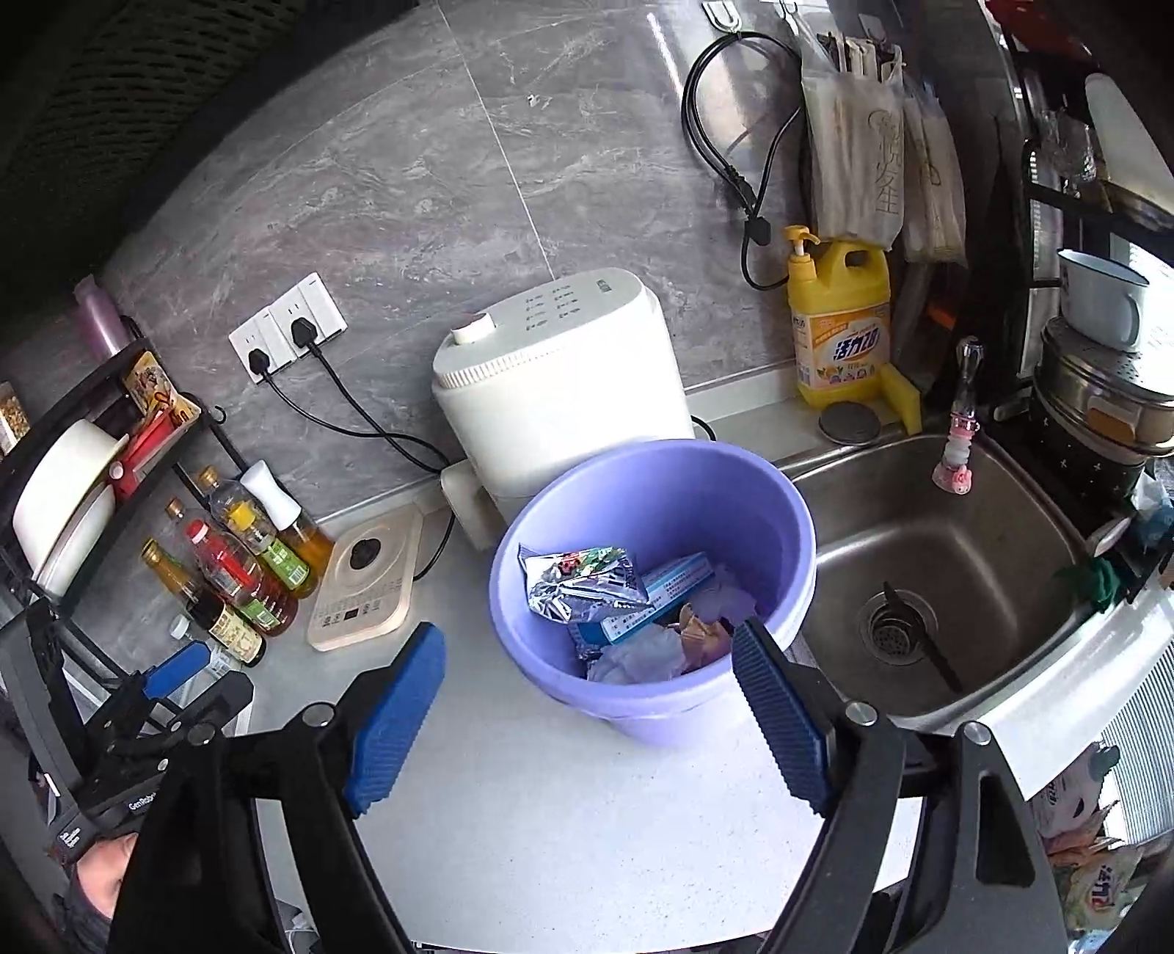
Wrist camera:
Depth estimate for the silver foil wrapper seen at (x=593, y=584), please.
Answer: I'd estimate 27.4 centimetres.
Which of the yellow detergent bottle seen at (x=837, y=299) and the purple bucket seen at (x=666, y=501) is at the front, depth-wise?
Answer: The nearer one is the purple bucket.
